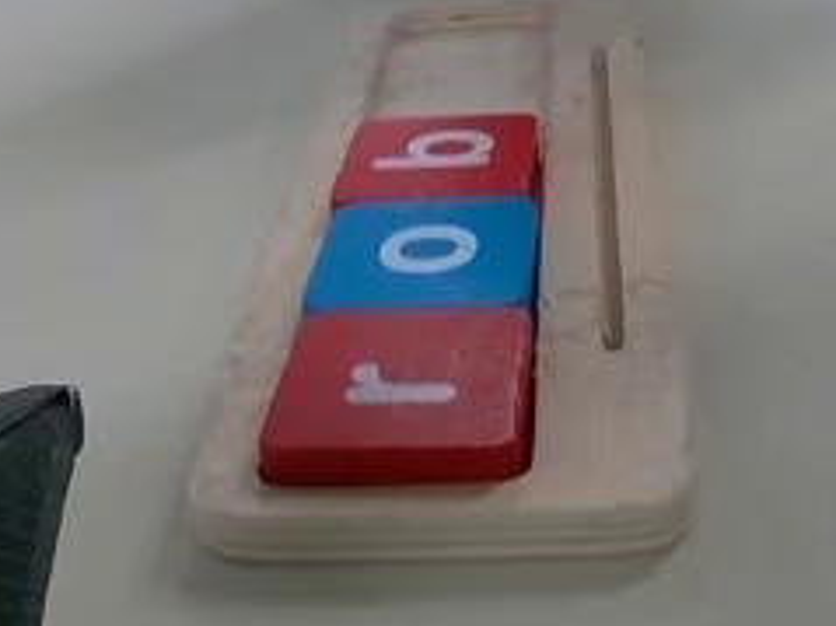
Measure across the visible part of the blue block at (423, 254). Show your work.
True size: about 3.2 cm
Opposite edges: (318, 258), (538, 251)
Size in the image = sqrt((538 - 318)^2 + (258 - 251)^2) = 220 px
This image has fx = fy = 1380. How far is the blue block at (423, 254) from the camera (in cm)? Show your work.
Depth = focal length * true size / size in the image = 1380 * 3.2 / 220 = 20.1 cm
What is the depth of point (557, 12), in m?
0.286
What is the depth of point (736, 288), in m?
0.206
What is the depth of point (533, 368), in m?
0.180
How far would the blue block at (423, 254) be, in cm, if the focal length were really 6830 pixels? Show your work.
Depth = focal length * true size / size in the image = 6830 * 3.2 / 220 = 99.3 cm
